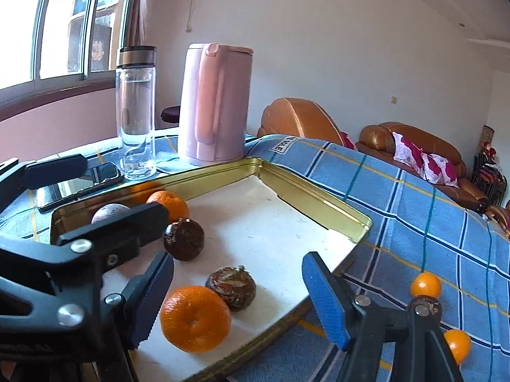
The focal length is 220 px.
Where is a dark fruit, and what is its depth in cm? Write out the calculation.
Location: (184, 235)
Edge pixels: (183, 218), (183, 261)
Size in pixels = 261 - 218 = 43 px
Physical size ≈ 3.9 cm
Depth = focal length × physical size / size in pixels = 220 × 3.9 / 43 = 20.0 cm
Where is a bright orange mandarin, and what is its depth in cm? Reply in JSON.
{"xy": [419, 286], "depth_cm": 16.2}
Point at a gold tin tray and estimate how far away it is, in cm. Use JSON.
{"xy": [305, 197], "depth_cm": 27.9}
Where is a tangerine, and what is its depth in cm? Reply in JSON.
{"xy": [194, 317], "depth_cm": 11.5}
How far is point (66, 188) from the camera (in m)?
0.278
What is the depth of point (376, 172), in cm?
34.1
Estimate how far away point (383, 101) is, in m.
2.107
